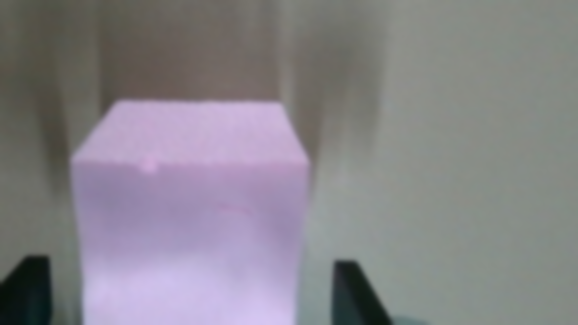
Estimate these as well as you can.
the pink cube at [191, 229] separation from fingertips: 5.5 cm
